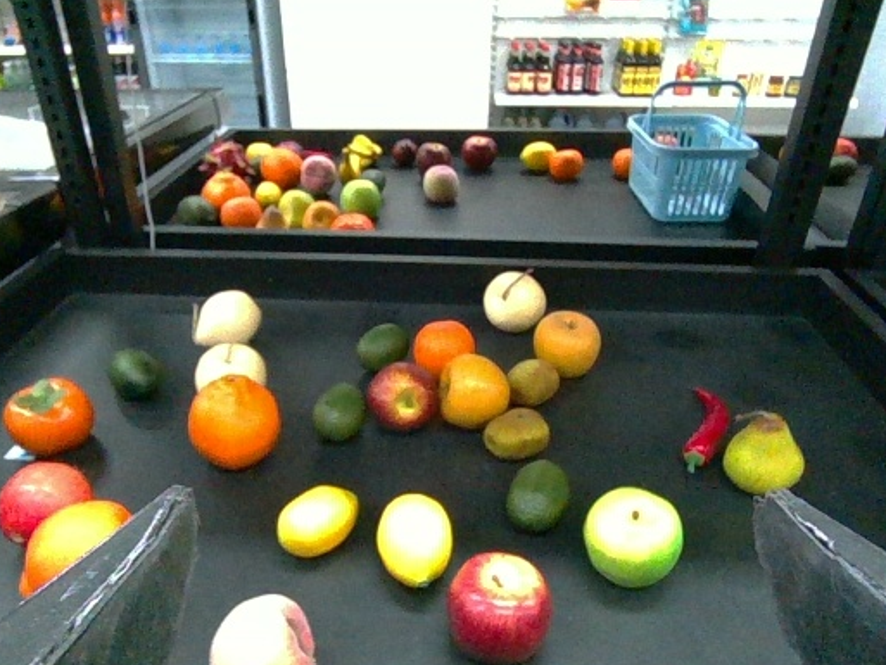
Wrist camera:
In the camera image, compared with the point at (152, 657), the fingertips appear higher.
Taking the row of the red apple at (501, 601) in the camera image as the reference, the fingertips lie above it.
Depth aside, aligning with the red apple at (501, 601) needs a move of 6 cm to the right and 34 cm down.
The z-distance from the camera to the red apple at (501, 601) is 51 cm.
